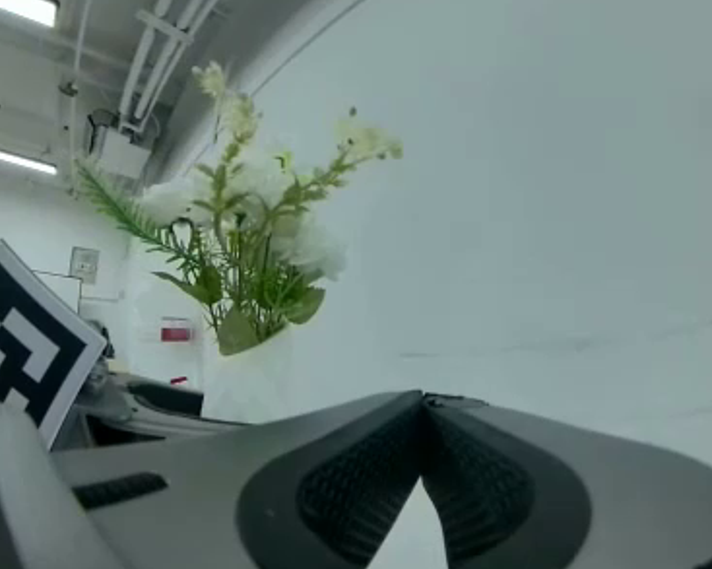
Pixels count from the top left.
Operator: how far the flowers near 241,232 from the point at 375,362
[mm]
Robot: about 498 millimetres
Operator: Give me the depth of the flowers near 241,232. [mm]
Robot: about 193 millimetres
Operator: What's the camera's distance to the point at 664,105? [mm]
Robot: about 256 millimetres
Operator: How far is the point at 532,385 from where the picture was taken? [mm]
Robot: about 404 millimetres
